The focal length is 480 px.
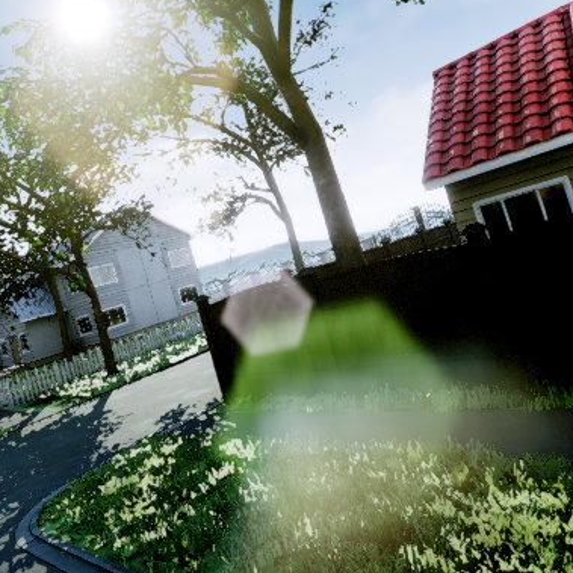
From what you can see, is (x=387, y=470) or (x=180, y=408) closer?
(x=387, y=470)

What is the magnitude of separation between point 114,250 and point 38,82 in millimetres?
25876

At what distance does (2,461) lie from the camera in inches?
419

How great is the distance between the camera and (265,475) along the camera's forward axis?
6.43 m

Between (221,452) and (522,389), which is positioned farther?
(221,452)

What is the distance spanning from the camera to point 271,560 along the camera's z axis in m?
4.65

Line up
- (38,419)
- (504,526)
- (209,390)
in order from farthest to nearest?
1. (38,419)
2. (209,390)
3. (504,526)

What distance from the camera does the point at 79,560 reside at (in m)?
5.54

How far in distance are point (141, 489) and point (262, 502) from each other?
2.33 metres

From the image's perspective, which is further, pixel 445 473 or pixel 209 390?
pixel 209 390

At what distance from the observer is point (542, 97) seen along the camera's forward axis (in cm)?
1146

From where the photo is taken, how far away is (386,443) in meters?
6.47

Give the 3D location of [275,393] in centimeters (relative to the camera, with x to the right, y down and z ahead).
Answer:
(-27, 203, 958)

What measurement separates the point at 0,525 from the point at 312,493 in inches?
196

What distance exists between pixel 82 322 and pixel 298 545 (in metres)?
31.4

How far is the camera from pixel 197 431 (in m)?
9.12

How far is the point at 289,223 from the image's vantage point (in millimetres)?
28892

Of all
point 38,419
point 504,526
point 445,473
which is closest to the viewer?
point 504,526

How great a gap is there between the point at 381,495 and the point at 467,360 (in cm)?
277

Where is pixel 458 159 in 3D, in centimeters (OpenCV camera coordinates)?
(402, -308, 1193)

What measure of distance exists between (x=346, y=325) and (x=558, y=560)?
4.71 m

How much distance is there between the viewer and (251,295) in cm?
941

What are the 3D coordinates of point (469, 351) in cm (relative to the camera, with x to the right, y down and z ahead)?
(246, 86, 716)
